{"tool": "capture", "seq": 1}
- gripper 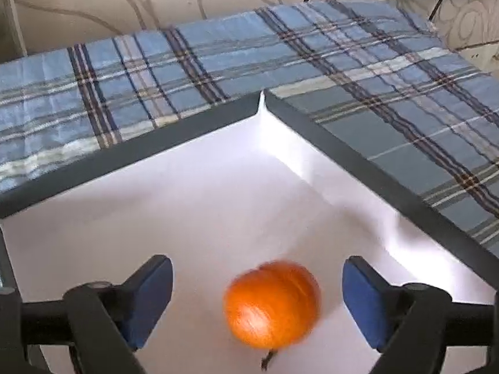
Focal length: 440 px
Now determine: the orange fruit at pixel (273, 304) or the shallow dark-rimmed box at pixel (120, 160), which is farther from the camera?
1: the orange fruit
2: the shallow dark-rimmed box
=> 2
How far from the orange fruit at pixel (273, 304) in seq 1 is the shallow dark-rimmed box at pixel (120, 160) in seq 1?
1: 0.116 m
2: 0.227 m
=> 1
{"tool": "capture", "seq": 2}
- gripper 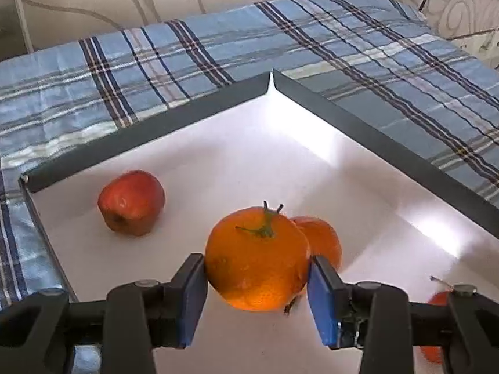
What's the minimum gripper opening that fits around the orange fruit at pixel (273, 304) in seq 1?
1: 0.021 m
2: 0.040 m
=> 2
